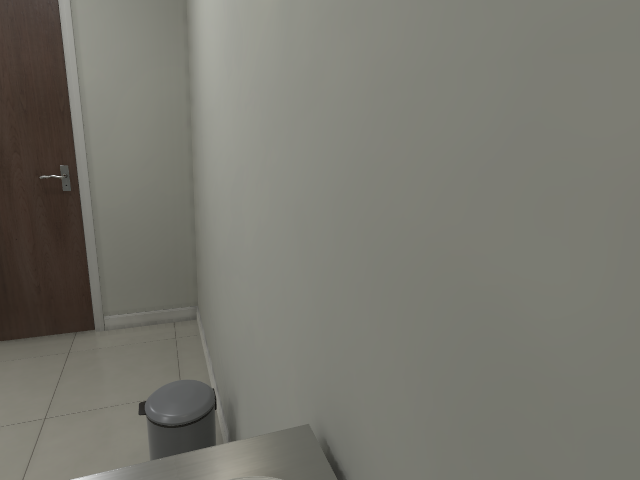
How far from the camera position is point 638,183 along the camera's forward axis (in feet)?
0.662

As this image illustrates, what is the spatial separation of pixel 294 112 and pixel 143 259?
91.38 inches

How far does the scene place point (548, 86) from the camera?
0.802ft

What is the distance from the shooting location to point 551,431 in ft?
0.841

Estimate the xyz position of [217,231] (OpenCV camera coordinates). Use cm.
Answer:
(-42.5, -3.5, 169.7)

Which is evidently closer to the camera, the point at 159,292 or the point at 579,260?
the point at 579,260

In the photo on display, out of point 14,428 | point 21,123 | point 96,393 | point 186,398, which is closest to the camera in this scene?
point 186,398

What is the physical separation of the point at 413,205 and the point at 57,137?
2.587 m

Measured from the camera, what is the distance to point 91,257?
256.1 cm

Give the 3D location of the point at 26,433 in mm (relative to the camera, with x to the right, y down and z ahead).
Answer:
(-1297, 855, 1806)

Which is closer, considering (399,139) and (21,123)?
(399,139)

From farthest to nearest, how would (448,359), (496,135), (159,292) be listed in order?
(159,292)
(448,359)
(496,135)

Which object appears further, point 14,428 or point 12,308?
point 12,308

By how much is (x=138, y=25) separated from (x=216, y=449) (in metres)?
2.489

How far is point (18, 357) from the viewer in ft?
7.771

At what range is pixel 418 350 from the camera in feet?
1.270

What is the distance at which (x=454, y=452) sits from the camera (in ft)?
1.135

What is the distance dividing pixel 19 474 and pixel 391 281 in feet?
6.315

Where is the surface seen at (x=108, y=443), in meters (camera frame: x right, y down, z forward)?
(-0.916, 0.882, 1.772)

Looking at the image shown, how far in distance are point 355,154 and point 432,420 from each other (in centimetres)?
29.5

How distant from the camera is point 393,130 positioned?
0.406m

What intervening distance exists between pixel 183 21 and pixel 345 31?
7.695 feet

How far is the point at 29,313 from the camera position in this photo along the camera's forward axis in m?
2.530
